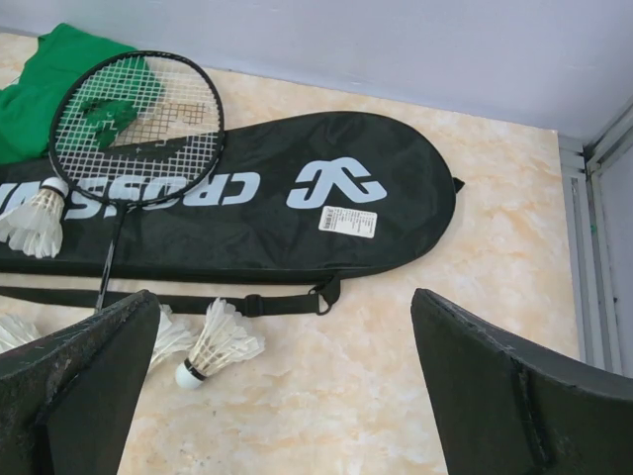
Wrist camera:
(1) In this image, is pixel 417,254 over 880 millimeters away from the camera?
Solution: No
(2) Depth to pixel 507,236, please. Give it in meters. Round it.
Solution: Roughly 0.50 meters
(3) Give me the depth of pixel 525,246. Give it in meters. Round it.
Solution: Roughly 0.50 meters
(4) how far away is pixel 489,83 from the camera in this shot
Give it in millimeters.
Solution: Roughly 567 millimeters
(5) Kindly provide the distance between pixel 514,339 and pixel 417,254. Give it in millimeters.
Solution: Roughly 361 millimeters
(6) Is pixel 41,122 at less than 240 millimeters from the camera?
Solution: No
